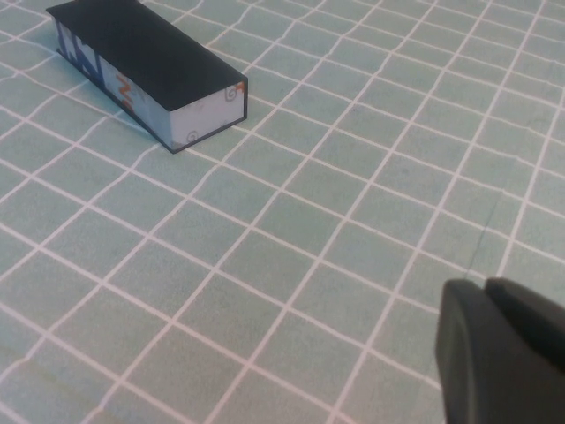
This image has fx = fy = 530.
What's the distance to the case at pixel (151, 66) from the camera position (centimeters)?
39.3 centimeters
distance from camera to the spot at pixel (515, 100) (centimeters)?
46.3 centimeters
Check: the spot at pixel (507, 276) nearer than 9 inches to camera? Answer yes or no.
no
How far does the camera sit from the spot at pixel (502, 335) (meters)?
0.090 meters
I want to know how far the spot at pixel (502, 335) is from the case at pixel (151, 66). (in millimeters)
356 millimeters
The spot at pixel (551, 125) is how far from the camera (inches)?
17.3 inches
